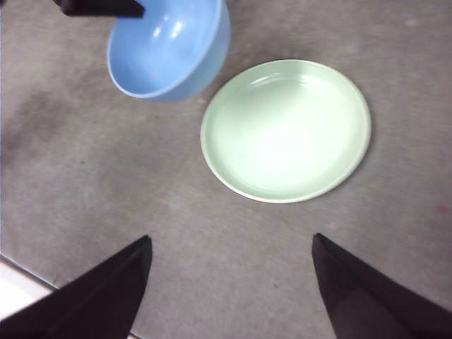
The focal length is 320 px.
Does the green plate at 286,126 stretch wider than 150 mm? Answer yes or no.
yes
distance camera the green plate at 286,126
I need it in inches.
Somewhere near 16.2 in.
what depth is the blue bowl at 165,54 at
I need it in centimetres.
That's 36.9 cm.
